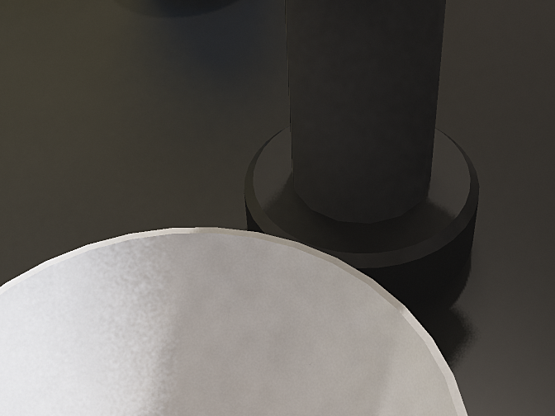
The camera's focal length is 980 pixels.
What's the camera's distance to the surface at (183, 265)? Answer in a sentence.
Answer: The depth is 14.5 inches.
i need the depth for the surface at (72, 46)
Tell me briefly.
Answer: Maybe 21.6 inches.
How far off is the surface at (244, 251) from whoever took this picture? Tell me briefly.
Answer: Estimated at 14.3 inches.
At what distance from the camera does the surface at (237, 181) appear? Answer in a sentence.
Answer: The surface at (237, 181) sits about 18.2 inches away.
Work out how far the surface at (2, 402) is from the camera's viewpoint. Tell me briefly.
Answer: Estimated at 13.6 inches.
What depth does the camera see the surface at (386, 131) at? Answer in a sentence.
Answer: That's 14.1 inches.
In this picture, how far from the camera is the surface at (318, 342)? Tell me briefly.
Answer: Somewhere near 14.1 inches.
